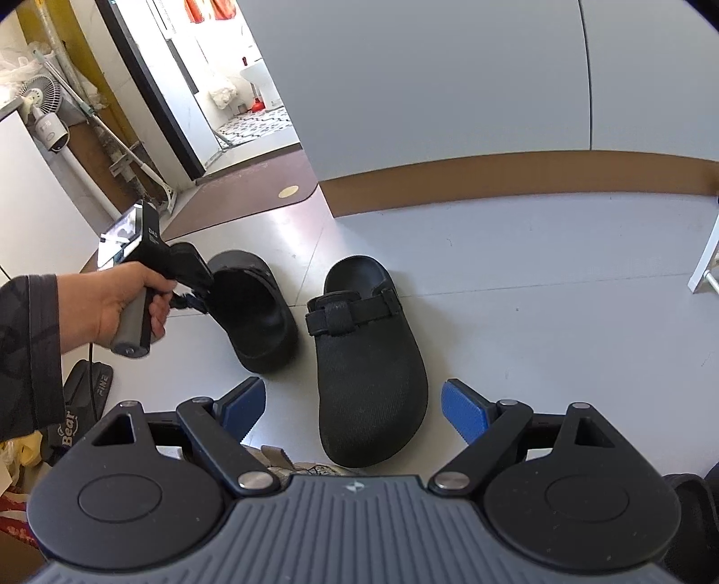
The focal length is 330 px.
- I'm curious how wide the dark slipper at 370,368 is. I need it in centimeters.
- 11.4 cm, roughly.
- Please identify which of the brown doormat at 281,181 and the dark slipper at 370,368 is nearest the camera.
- The dark slipper is the nearer one.
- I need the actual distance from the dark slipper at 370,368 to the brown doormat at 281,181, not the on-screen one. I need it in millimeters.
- approx 738 mm
